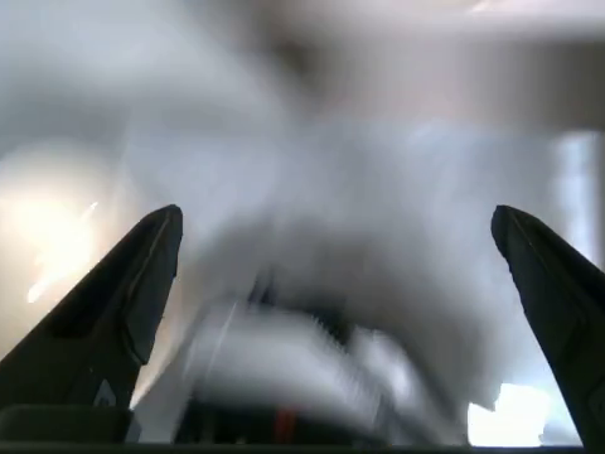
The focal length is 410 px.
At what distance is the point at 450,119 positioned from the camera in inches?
22.98

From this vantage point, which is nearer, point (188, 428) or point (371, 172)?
point (188, 428)

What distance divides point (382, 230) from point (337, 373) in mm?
307

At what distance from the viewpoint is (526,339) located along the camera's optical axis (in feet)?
2.187

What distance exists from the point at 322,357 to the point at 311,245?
0.291 metres

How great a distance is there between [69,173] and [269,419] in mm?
578

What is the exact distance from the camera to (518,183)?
67.7cm

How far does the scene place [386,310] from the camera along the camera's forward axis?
731 millimetres

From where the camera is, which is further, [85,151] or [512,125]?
[85,151]

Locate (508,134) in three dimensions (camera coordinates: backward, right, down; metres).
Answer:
(-0.678, 0.342, -0.154)

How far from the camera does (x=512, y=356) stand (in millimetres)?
671

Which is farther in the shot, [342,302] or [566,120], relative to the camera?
[342,302]

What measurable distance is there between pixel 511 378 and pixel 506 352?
4.3cm

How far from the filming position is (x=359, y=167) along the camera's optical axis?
0.750 m

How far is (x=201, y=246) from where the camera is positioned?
32.79 inches

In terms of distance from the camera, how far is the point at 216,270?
824mm

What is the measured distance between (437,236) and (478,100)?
0.803 ft

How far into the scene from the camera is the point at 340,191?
0.758m

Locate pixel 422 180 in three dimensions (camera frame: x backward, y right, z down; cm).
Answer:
(-72.0, 21.0, -8.1)

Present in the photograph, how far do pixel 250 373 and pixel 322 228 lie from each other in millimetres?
313

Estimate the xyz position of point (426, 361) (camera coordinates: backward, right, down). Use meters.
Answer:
(-0.710, 0.214, 0.231)
